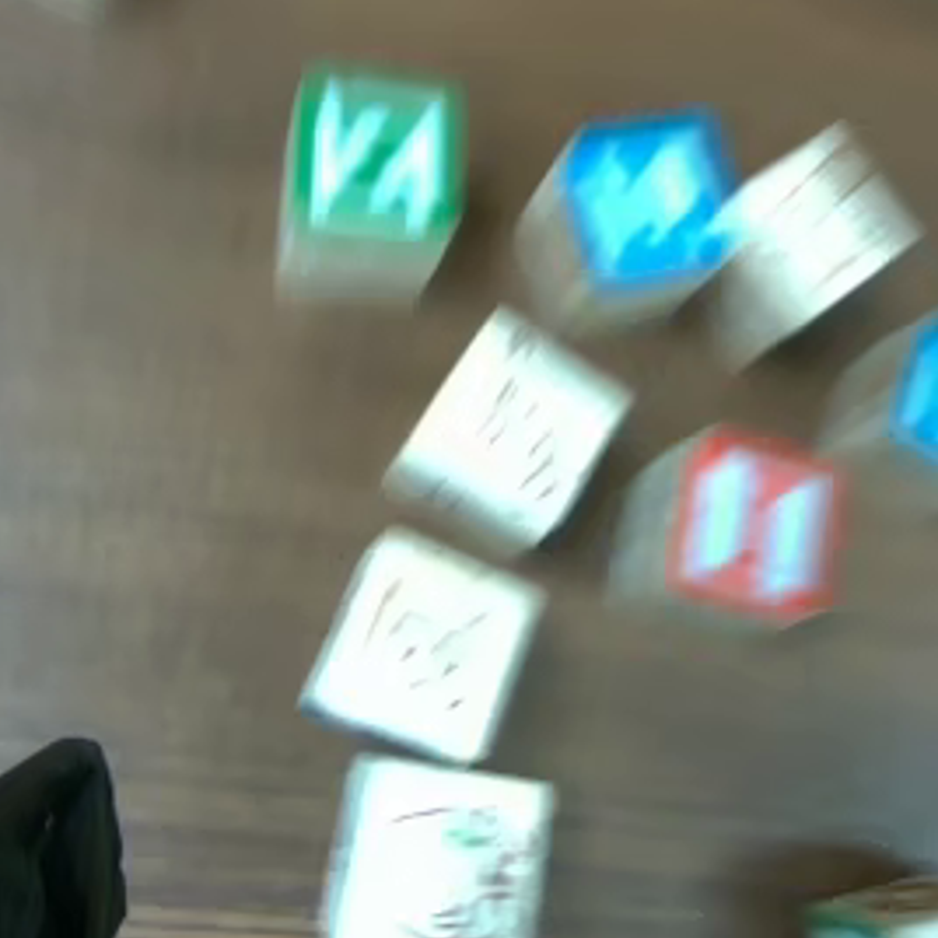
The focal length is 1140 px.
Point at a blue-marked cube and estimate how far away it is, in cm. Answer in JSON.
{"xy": [617, 236], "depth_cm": 22.2}
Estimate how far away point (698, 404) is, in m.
0.250
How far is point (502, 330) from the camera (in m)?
0.210
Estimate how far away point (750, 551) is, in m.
0.212
